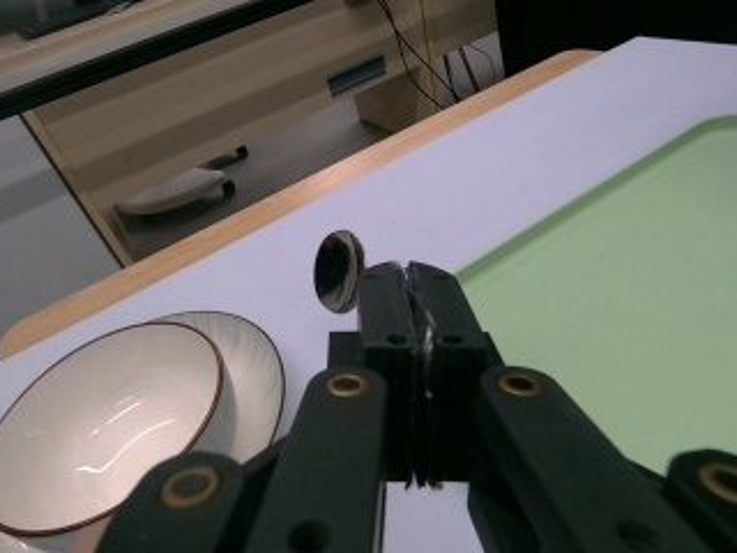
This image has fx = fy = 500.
**Question:** Looking at this photo, what's the depth of point x=533, y=72? Round it.
**Answer:** 27 in

**Question:** How far would I have to move to get from the glossy round bowl at pixel x=102, y=425 to point x=381, y=42 in a straight line? Round it.
**Answer:** 59 in

**Question:** Identify whichever of the glossy round bowl at pixel x=102, y=425 and point x=381, y=42 lies farther from the camera.
**Answer:** point x=381, y=42

**Question:** Compute the depth difference, point x=187, y=132 minus point x=219, y=279. Round it.
**Answer:** 38 in

